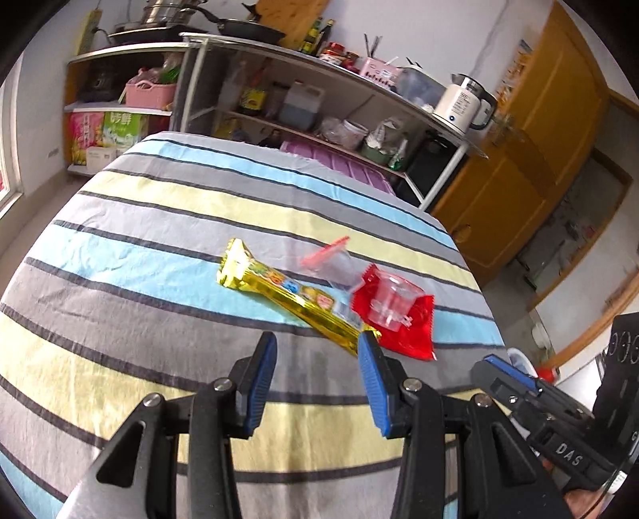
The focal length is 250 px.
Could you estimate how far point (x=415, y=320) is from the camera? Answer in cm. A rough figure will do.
The z-distance from the camera to point (x=415, y=320) is 23 centimeters.

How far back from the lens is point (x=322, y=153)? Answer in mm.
The z-distance from the camera to point (x=322, y=153) is 1051 millimeters.

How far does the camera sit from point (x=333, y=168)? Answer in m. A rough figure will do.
Point (x=333, y=168) sits 0.97 meters from the camera.

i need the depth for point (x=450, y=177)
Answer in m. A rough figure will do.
Along the camera's viewing axis, point (x=450, y=177) is 0.96 meters out.

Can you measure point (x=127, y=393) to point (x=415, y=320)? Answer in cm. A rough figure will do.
From point (x=127, y=393) to point (x=415, y=320) it is 25 centimeters.

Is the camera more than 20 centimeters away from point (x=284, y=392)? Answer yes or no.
no

